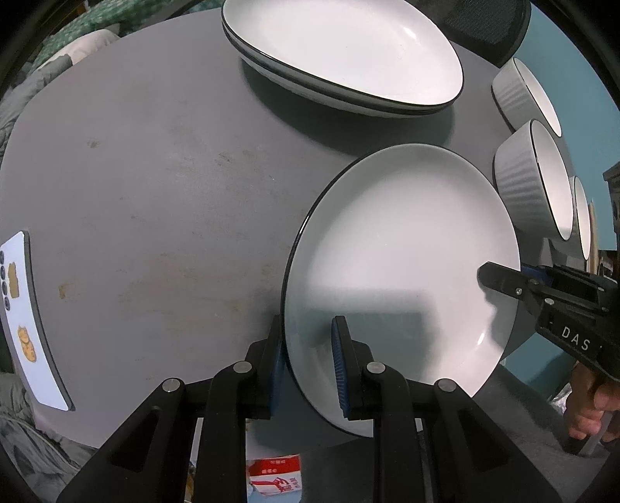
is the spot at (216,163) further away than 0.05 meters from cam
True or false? True.
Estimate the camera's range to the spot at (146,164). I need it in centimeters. 9.8 centimeters.
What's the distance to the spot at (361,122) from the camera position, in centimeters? 12.3 centimeters.
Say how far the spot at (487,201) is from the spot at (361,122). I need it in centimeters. 9.4 centimeters.
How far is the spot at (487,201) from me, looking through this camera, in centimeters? 11.7 centimeters.
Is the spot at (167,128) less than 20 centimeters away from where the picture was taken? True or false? True.
